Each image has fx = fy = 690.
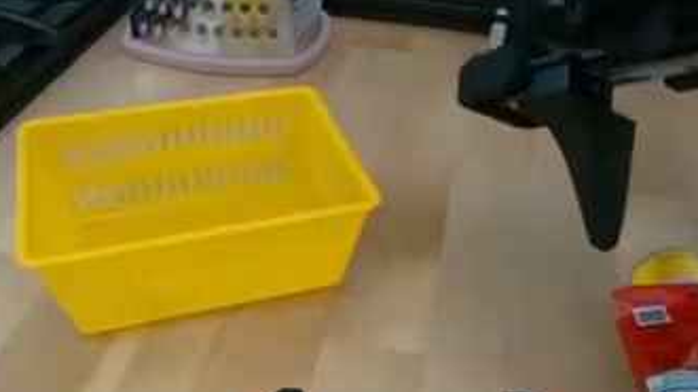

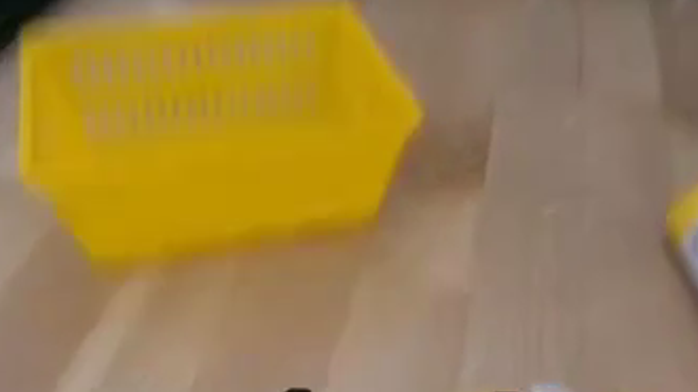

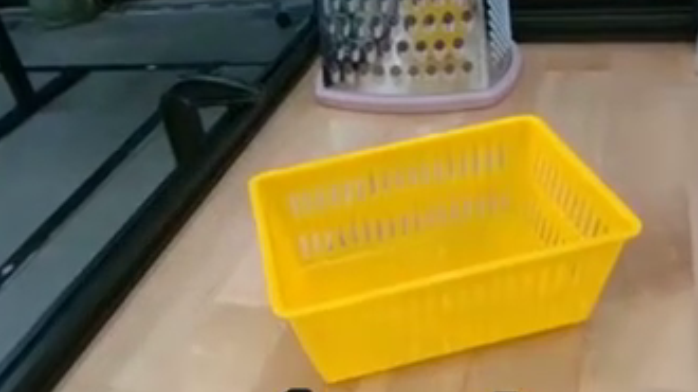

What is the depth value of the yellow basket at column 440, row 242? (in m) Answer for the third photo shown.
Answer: About 0.374 meters.
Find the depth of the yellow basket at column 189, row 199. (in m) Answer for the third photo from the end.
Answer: Around 0.380 meters.
